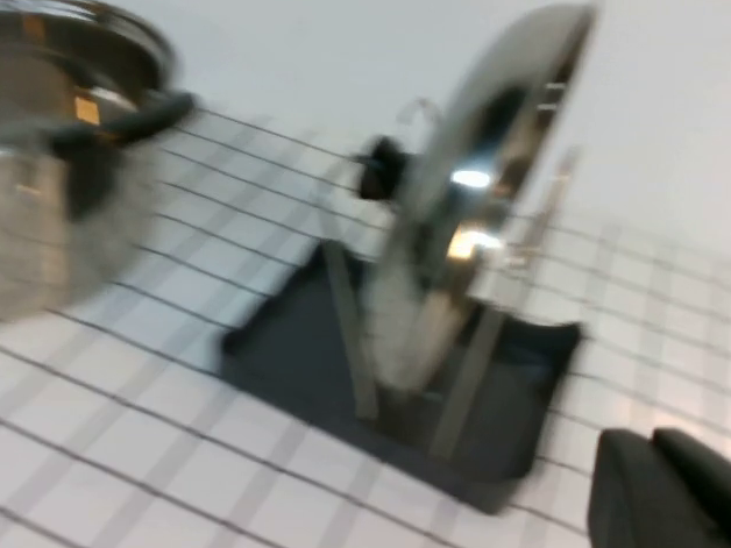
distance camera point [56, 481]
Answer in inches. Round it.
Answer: Approx. 14 in.
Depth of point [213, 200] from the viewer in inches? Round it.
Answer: Approx. 22 in.
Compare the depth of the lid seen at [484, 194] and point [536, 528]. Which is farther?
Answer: Point [536, 528].
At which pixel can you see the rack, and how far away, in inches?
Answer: [311, 347], 18 in
